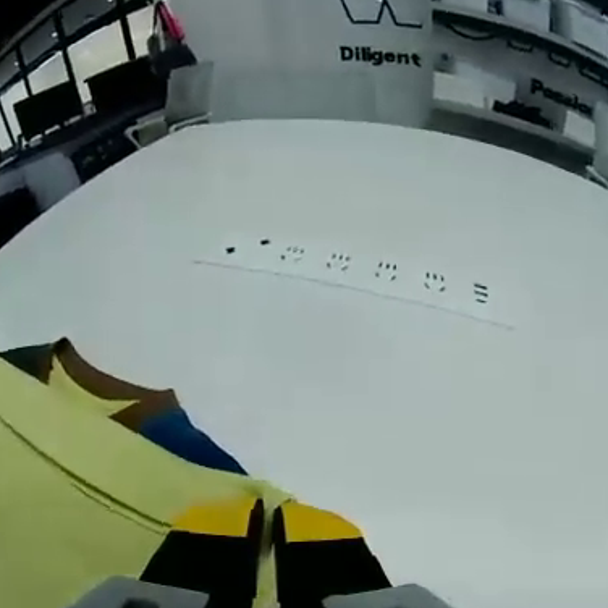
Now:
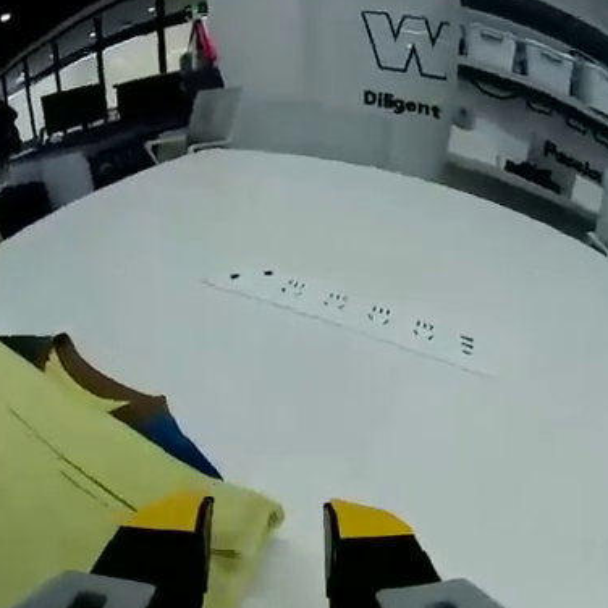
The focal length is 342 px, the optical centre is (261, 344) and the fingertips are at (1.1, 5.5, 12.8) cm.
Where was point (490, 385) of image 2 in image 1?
[504, 333]
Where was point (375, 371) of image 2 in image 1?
[388, 331]
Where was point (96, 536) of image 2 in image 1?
[121, 549]
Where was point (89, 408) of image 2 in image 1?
[96, 414]
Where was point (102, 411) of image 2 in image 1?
[108, 416]
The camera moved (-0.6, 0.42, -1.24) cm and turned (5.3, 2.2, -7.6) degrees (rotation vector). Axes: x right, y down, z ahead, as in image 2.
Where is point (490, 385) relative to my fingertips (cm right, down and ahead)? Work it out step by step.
Same point in image 1: (504, 333)
Lens distortion: too large to triangulate
Depth ≈ 22.7 cm
Right of the camera ≈ 18.3 cm
Down from the camera ≈ 3.3 cm
From the fingertips = (right, down, depth) − fingertips = (18.3, 3.3, 22.7) − (1.1, 5.5, 12.8) = (17.2, -2.2, 9.9) cm
Would closing now pinch that exact spot? no
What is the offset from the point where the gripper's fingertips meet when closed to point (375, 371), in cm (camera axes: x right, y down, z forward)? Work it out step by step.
Same point in image 1: (388, 331)
Lens distortion: small
With the camera's turn undone = (388, 331) rotated by (-5.3, -2.2, 7.6) degrees = (372, 378)
Parallax in y = 378 − 371 = 7 px, too small to triangulate
Depth ≈ 24.2 cm
Right of the camera ≈ 8.4 cm
Down from the camera ≈ 1.9 cm
From the fingertips = (right, down, depth) − fingertips = (8.4, 1.9, 24.2) − (1.1, 5.5, 12.8) = (7.3, -3.6, 11.4) cm
Would closing now pinch that exact spot? no
